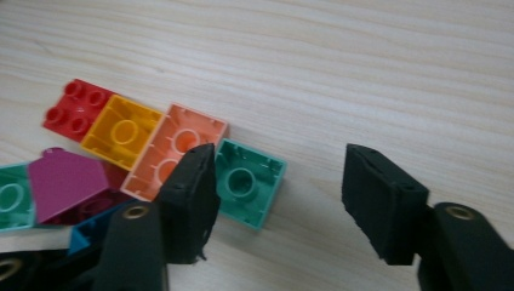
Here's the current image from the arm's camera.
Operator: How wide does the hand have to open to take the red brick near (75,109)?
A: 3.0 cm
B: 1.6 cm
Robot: A
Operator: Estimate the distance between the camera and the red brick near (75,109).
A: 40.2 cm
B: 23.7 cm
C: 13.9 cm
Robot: C
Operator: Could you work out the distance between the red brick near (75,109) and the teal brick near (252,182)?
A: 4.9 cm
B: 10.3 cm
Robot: B
